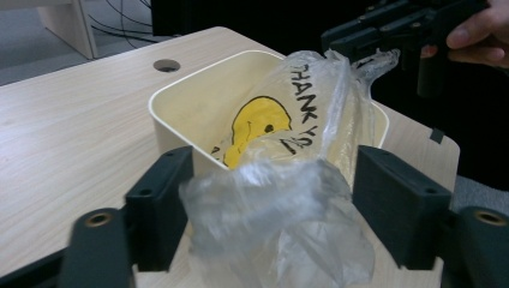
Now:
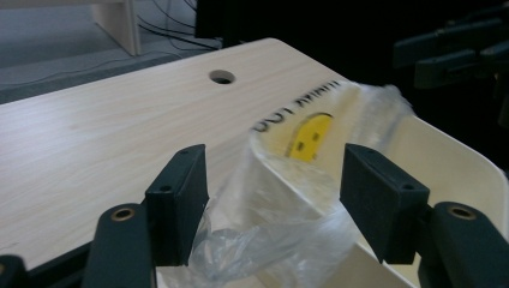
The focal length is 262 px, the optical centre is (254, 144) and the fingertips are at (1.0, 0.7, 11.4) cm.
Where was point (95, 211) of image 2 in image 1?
[33, 197]
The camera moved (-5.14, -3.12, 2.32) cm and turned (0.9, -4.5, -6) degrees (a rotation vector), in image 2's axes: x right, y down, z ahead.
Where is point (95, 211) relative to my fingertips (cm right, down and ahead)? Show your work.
In image 1: (33, 197)
Lens distortion: small
With the camera's turn undone = (33, 197) rotated by (-0.9, 4.5, 6) degrees = (61, 177)
Shift in x = 61 - 95 = -34 px
Pixels from centre = 61 - 254 = -193 px
Depth = (focal length * move right - pixels from centre * move ahead) / shift = (262 * (-5.14) - (-193) * 2.32) / (-34) = (-1346.68 - (-447.76)) / (-34) = -898.92 / (-34) = 26.4 cm
Right of the camera: about -16.2 cm
Down from the camera: about 6.9 cm
Offset = (right, down, depth) - fingertips = (-16.2, 6.9, 26.4) - (1.0, 0.7, 11.4) = (-17.2, 6.2, 15.0) cm
If I closed now, would that point be between the fingertips? no
